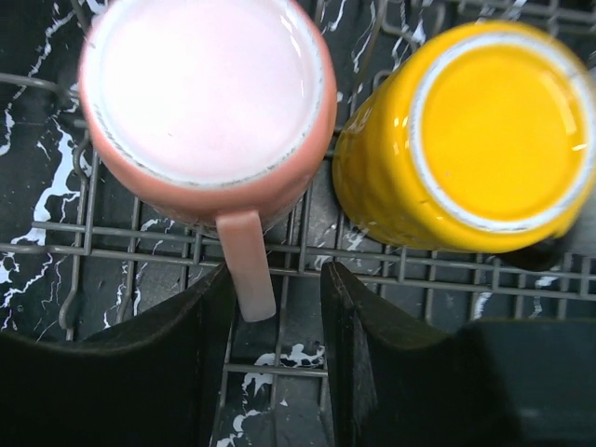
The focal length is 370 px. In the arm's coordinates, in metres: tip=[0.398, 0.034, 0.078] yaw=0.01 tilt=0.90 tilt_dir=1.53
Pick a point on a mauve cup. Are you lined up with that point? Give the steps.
Mauve cup: at (208, 95)
Going straight down, the gripper lands at: (274, 258)
Error right in the image ~ -0.022 m
Error up in the image ~ 0.054 m
Image right, in the arm's axes = (cos(yaw), sin(yaw)) = (cos(0.01), sin(0.01)) = (1.000, 0.010)
Image up, in the arm's axes = (-sin(yaw), cos(yaw)) = (-0.010, 1.000)
Move = error right * image right + error up * image up = -0.022 * (1.000, 0.010) + 0.054 * (-0.010, 1.000) = (-0.023, 0.054) m
New position = tip + move = (0.398, 0.034) + (-0.023, 0.054) = (0.375, 0.088) m
Distance to move = sqrt((-0.023)**2 + 0.054**2) = 0.059 m
Lined up (within 0.02 m)? 0.059 >= 0.02, so no
